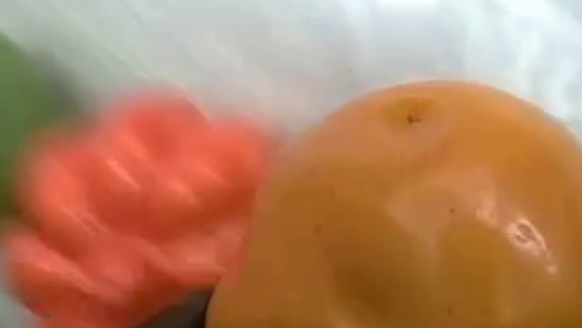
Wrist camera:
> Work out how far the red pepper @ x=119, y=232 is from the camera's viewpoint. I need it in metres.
Approx. 0.137 meters
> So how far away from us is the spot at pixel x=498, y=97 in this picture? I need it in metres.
Approx. 0.084 meters
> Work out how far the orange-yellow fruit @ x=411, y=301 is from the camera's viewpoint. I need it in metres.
Approx. 0.068 meters
